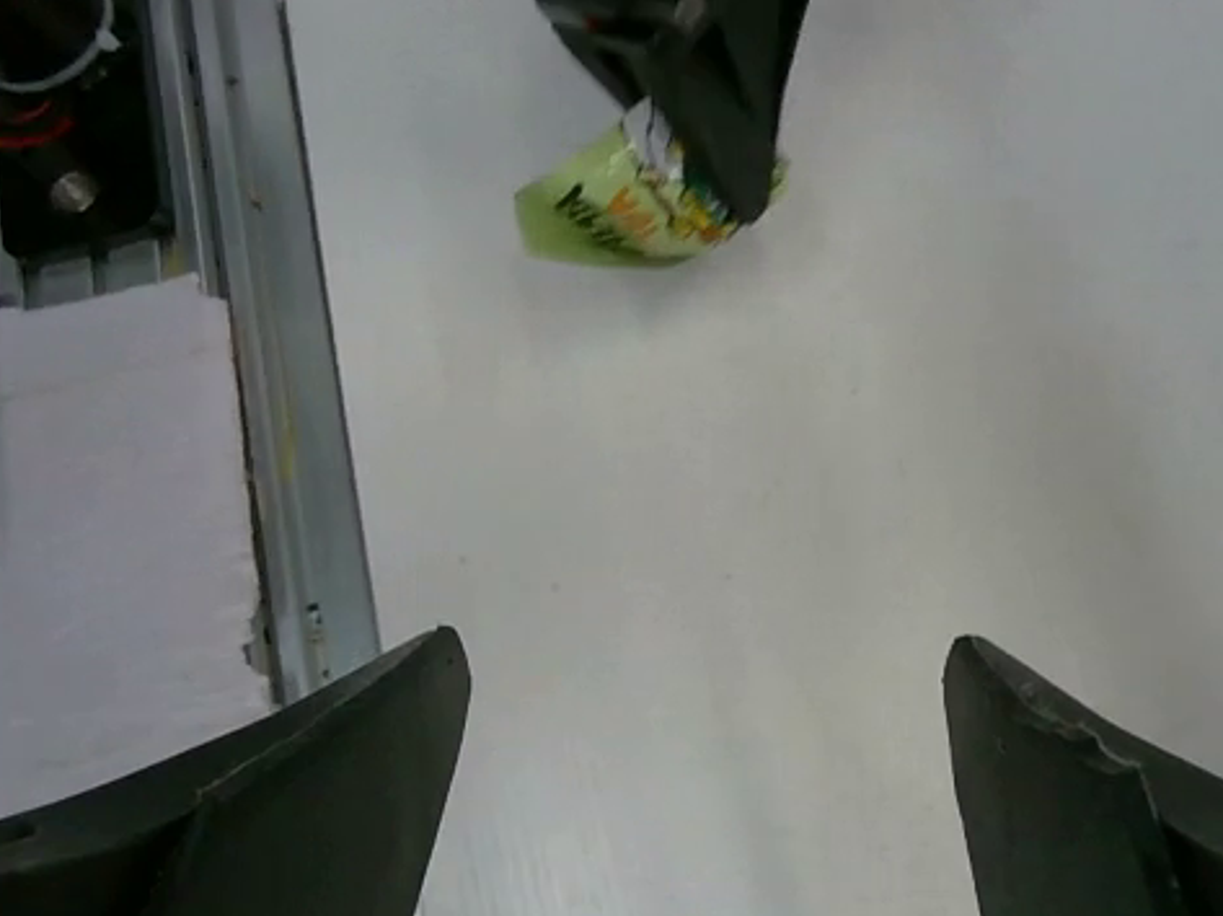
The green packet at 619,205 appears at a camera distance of 33 centimeters.
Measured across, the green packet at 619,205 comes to 5 centimeters.
